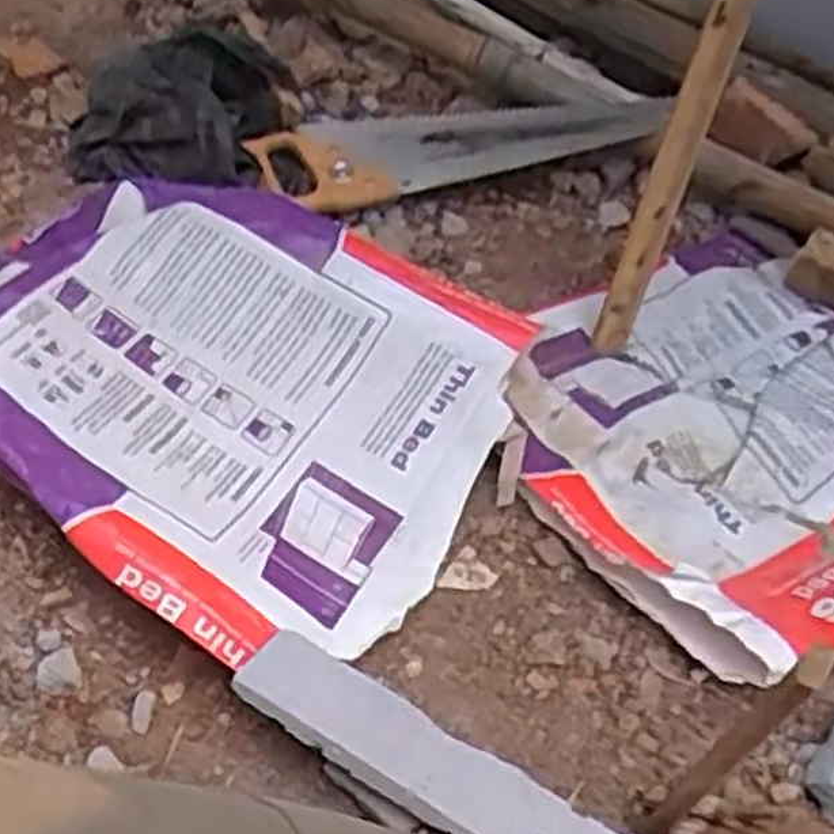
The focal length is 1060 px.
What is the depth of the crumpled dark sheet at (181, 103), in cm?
111.3
